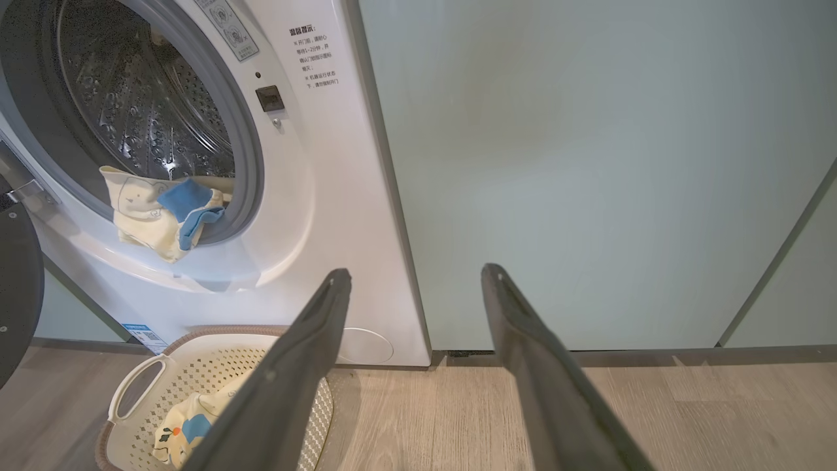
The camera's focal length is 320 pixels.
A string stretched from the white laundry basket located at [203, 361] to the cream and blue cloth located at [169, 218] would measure 29.7 cm.
